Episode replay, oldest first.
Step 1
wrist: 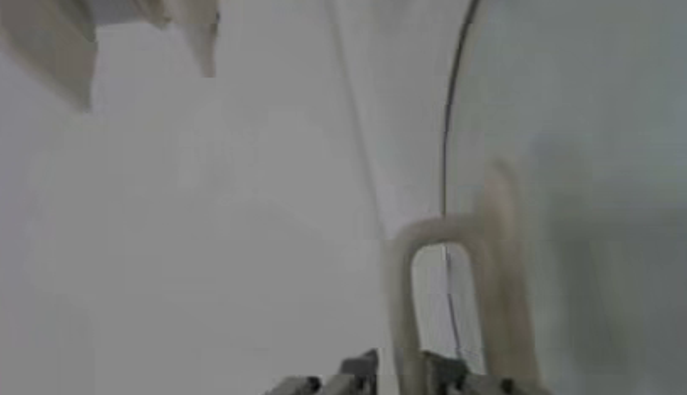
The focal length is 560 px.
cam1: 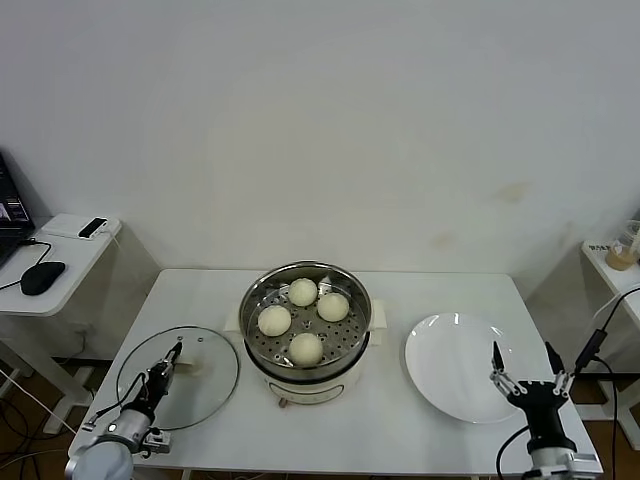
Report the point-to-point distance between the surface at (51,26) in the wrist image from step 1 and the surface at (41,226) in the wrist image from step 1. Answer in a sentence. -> The real-world distance between the surface at (51,26) in the wrist image from step 1 and the surface at (41,226) in the wrist image from step 1 is approximately 418 millimetres.
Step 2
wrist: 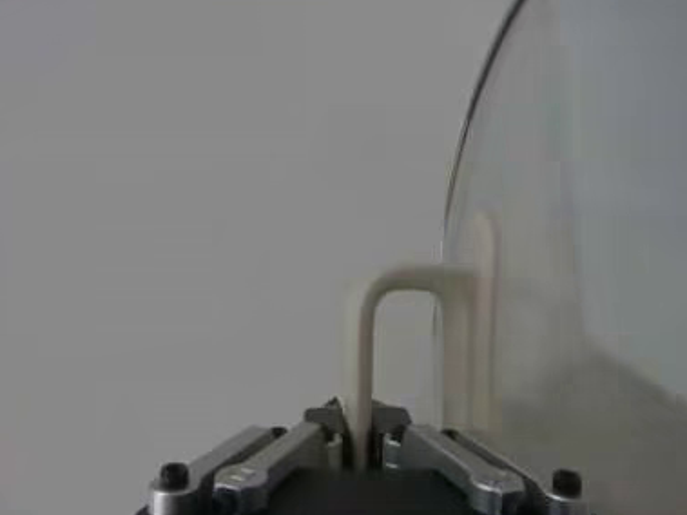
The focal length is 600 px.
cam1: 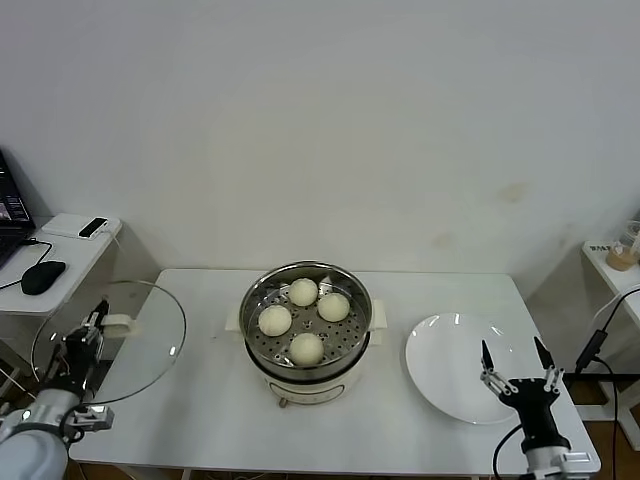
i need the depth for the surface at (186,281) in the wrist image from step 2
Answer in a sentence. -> In camera coordinates, the surface at (186,281) in the wrist image from step 2 has a depth of 636 millimetres.
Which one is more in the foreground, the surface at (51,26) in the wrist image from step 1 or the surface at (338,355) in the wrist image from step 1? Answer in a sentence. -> Of the surface at (51,26) in the wrist image from step 1 and the surface at (338,355) in the wrist image from step 1, the shallower in depth is the surface at (51,26) in the wrist image from step 1.
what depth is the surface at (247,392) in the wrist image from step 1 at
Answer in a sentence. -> The camera sees the surface at (247,392) in the wrist image from step 1 at a depth of 570 millimetres.
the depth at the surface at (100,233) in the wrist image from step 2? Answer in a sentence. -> In camera coordinates, the surface at (100,233) in the wrist image from step 2 has a depth of 627 millimetres.
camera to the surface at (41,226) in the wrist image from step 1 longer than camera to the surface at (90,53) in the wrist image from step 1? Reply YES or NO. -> YES
